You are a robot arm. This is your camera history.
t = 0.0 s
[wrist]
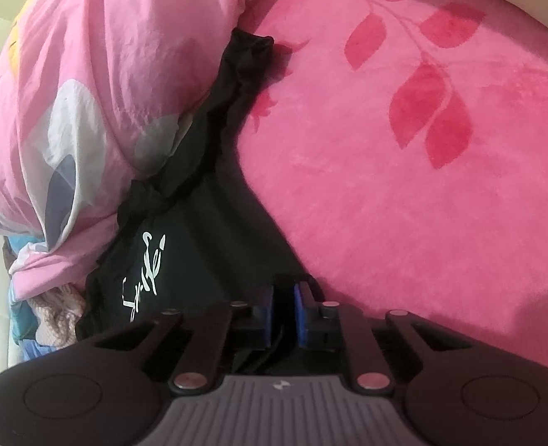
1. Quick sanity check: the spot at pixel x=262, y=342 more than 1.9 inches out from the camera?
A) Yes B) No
A) Yes
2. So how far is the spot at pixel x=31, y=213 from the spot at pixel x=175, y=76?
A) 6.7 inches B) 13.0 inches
B) 13.0 inches
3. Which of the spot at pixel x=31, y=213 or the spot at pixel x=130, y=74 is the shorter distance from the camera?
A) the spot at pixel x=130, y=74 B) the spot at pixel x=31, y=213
A) the spot at pixel x=130, y=74
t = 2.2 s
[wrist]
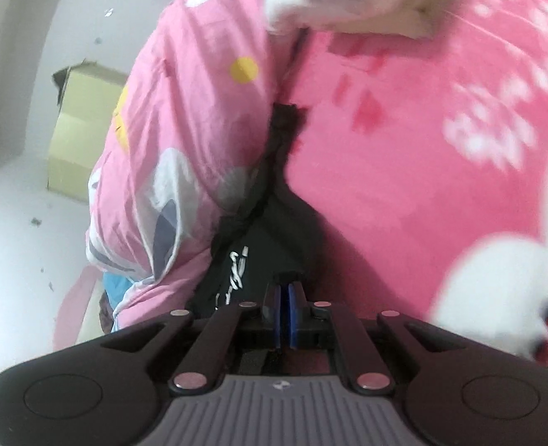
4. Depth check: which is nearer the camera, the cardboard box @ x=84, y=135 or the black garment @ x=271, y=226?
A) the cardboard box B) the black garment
B) the black garment
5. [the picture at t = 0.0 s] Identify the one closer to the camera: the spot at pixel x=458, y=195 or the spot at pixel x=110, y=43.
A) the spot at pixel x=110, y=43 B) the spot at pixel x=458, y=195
B) the spot at pixel x=458, y=195
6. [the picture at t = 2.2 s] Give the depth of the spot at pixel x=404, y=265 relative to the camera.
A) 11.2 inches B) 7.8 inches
B) 7.8 inches
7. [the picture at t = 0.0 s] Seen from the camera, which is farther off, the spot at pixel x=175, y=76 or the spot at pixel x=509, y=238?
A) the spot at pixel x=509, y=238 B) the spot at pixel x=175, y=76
B) the spot at pixel x=175, y=76
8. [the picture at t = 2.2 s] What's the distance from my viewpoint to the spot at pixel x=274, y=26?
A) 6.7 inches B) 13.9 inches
B) 13.9 inches
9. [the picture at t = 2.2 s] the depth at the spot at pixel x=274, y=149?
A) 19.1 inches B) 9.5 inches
A) 19.1 inches
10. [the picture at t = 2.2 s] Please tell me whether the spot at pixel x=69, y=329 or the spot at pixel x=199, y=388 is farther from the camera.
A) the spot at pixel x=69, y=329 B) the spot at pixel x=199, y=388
A) the spot at pixel x=69, y=329
